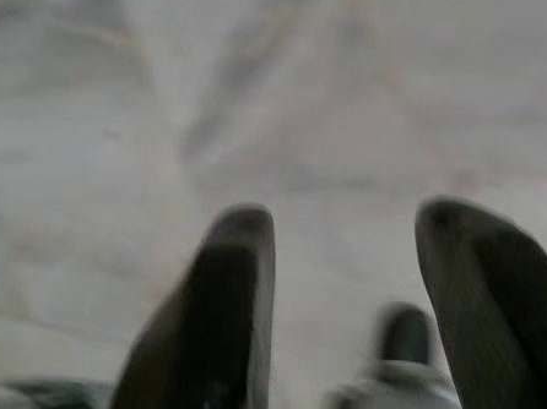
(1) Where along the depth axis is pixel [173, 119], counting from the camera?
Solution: The camera sees pixel [173, 119] at a depth of 794 mm.
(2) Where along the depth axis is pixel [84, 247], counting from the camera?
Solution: The camera sees pixel [84, 247] at a depth of 817 mm.
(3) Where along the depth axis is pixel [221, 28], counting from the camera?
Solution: The camera sees pixel [221, 28] at a depth of 789 mm.
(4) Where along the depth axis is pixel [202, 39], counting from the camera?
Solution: The camera sees pixel [202, 39] at a depth of 793 mm.
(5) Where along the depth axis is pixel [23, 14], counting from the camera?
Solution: The camera sees pixel [23, 14] at a depth of 871 mm.
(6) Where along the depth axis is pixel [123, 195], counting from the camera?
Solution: The camera sees pixel [123, 195] at a depth of 807 mm.
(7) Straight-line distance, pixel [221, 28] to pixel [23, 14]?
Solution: The Euclidean distance from pixel [221, 28] to pixel [23, 14] measures 360 mm.
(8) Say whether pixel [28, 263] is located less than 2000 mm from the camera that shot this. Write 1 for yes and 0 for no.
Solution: 1
